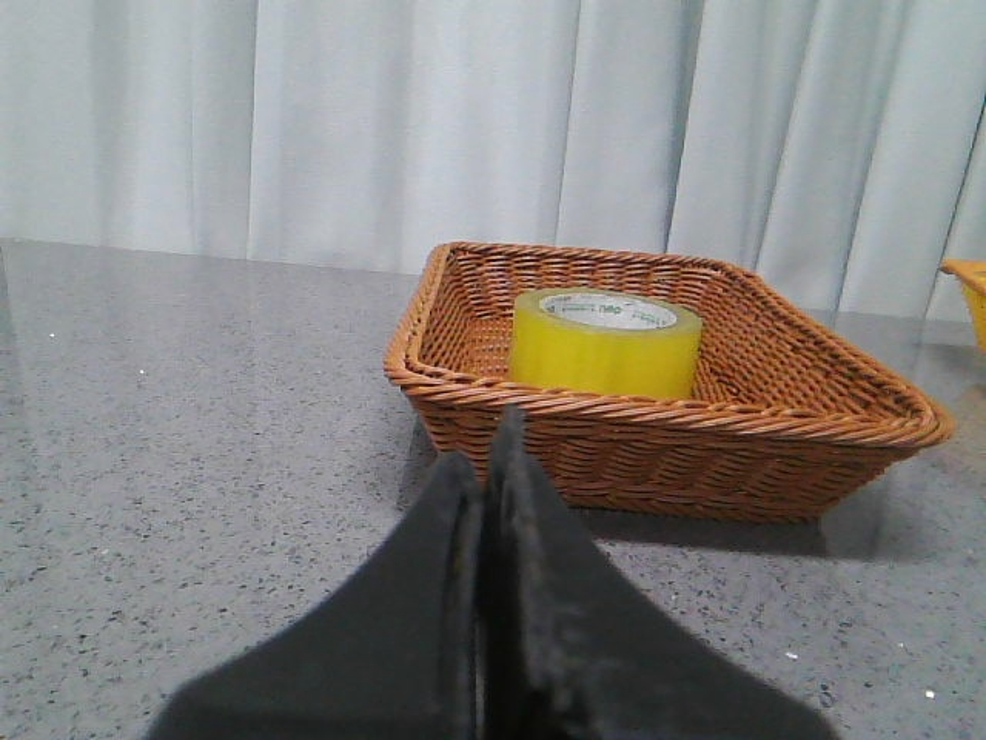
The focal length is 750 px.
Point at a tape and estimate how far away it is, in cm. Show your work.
Position in the image: (593, 339)
Edge pixels: (513, 332), (697, 350)
Span in the image = sqrt((697 - 513)^2 + (350 - 332)^2) = 185 px
Real span: about 10.4 cm
Depth = focal length * real span / span in the image = 750 * 10.4 / 185 = 42.2 cm
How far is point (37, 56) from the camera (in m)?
0.726
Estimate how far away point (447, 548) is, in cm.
8.5
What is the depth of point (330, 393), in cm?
45.7
